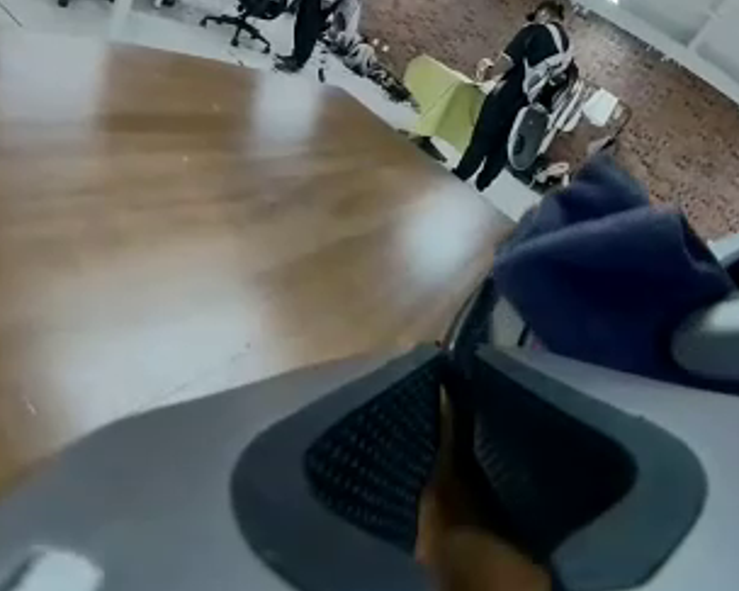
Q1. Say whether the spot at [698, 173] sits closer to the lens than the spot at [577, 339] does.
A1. nope

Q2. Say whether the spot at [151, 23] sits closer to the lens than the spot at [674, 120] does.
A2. yep

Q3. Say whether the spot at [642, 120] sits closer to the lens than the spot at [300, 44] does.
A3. nope

